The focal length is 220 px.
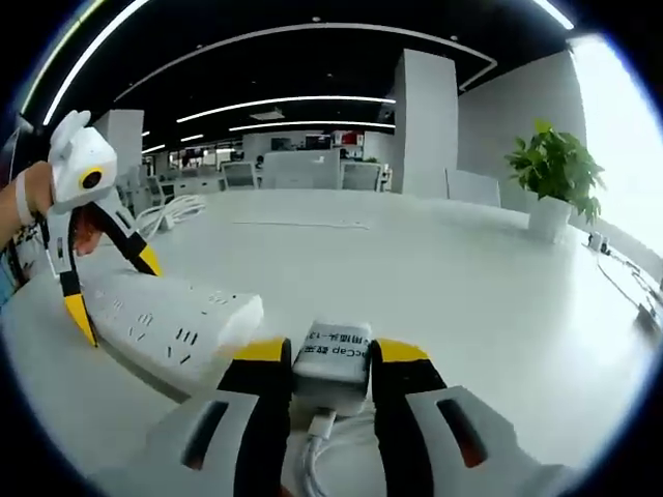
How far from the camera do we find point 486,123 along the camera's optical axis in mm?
2185

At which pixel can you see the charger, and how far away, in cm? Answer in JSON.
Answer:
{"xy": [334, 362], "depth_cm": 8.6}

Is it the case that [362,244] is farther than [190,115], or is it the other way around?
[190,115]

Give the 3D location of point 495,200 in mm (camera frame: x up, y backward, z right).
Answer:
(295, -1060, 1018)

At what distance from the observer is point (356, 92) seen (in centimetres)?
385.2

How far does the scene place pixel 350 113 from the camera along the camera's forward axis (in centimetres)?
467.5

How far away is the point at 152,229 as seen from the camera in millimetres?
366

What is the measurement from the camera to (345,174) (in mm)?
2186

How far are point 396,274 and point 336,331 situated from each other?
160 millimetres

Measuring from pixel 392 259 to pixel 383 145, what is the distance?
556.2 cm

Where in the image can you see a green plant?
(555, 171)

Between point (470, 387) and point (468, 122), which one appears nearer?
point (470, 387)

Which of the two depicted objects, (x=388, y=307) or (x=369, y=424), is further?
(x=388, y=307)

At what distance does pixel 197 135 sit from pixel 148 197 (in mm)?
2636

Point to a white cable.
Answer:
(316, 456)

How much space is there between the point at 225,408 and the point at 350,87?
495.9 cm

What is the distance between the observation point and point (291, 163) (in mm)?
1208

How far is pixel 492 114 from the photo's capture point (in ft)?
6.497

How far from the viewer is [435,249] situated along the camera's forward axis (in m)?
0.326

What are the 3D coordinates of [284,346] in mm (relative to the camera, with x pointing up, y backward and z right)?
(-48, -96, -23)
